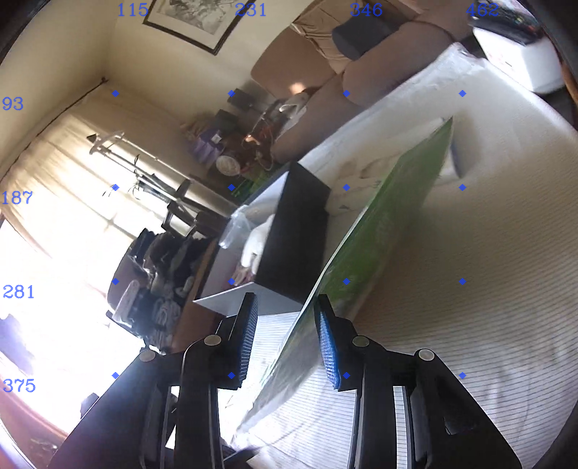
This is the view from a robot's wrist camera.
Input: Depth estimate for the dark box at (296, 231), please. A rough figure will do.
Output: roughly 15 inches
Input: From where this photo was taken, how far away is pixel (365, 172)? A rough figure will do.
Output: roughly 15 inches
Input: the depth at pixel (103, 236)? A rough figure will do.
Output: roughly 52 inches
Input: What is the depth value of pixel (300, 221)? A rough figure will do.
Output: roughly 15 inches
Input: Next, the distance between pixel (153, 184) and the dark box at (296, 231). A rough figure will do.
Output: roughly 55 inches
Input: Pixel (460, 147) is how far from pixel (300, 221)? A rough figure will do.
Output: roughly 12 inches
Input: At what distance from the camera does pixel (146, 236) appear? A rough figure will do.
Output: roughly 47 inches
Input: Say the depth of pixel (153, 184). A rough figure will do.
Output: roughly 52 inches
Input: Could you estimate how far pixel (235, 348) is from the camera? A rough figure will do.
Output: roughly 3 inches
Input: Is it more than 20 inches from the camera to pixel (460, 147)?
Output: no
